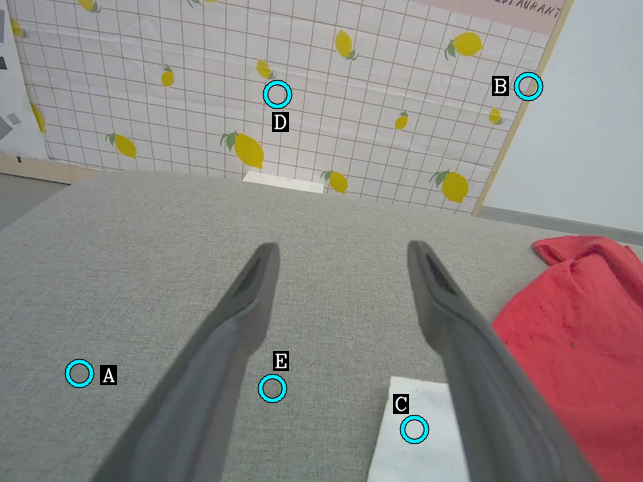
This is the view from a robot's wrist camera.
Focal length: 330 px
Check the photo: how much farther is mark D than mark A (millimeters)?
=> Around 616 millimeters.
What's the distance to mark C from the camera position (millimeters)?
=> Around 176 millimeters.
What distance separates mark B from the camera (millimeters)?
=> Around 761 millimeters.
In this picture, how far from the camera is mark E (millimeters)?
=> Around 191 millimeters.
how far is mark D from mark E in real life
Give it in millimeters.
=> Around 763 millimeters.
